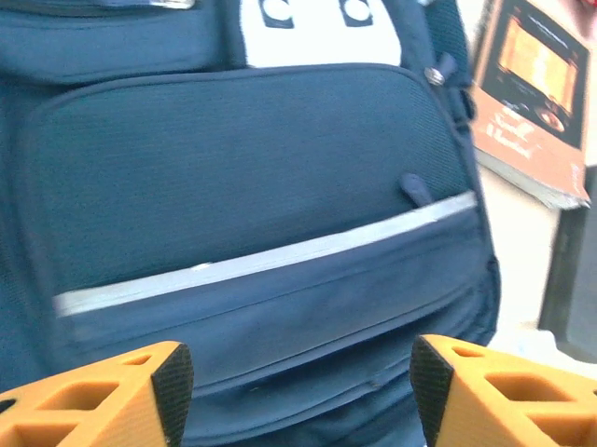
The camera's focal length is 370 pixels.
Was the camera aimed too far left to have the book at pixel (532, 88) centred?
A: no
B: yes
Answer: B
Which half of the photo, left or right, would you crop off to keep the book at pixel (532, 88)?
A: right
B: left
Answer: B
